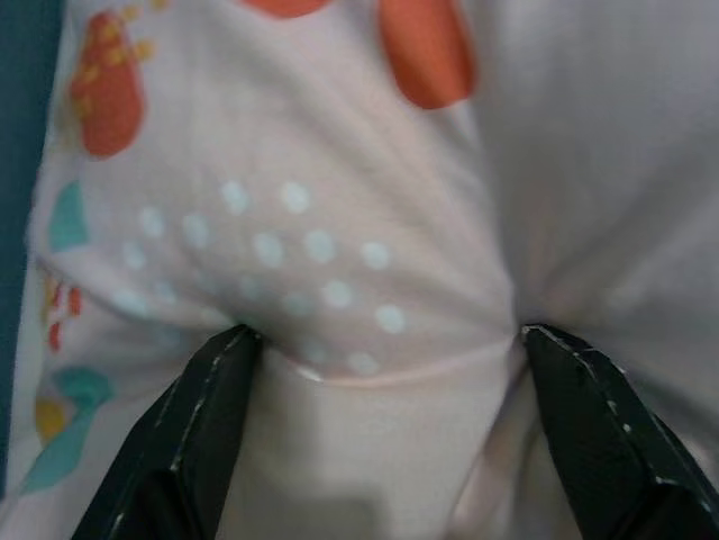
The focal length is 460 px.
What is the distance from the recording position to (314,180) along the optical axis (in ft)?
0.28

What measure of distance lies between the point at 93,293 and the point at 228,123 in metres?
0.05

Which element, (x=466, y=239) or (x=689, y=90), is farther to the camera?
(x=466, y=239)

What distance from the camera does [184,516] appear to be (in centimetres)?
7.1

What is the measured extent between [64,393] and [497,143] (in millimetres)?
130

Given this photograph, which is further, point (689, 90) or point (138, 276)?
point (138, 276)

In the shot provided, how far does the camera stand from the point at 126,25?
0.09 meters

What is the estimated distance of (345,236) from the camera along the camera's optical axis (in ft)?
0.29

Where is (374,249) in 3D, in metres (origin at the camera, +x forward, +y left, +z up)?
(0.089, -0.002, 0.004)

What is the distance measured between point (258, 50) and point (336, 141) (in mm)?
21

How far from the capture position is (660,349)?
3.48 inches

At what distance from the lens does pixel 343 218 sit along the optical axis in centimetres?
8.6

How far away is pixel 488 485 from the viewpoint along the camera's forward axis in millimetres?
100

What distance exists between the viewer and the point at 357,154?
0.272 feet

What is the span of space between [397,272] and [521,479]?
0.05m

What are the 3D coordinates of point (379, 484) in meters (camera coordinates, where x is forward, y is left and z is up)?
(0.096, -0.003, -0.045)

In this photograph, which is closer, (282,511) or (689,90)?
(689,90)

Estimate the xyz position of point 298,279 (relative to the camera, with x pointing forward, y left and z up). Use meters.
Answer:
(0.089, 0.013, -0.002)

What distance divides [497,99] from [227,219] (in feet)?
0.18

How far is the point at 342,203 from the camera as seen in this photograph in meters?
0.09

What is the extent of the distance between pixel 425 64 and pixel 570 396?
0.222ft
